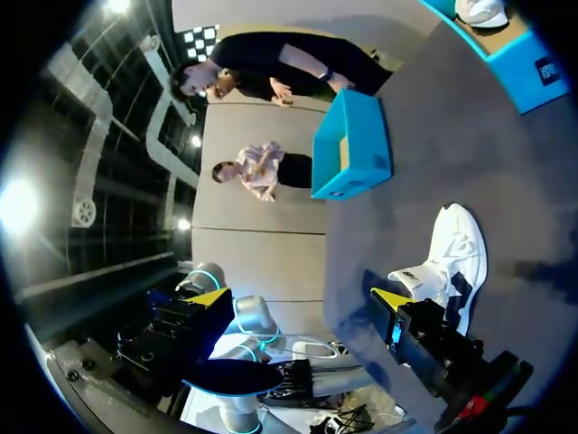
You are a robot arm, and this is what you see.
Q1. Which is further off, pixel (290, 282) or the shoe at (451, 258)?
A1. pixel (290, 282)

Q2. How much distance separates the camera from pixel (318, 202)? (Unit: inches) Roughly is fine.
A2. 81 inches

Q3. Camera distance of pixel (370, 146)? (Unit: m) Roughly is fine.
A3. 0.48 meters

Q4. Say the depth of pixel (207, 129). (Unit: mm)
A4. 1738 millimeters

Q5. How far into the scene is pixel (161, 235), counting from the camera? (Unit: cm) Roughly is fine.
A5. 415 centimeters

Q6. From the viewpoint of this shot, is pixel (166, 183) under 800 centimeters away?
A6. yes

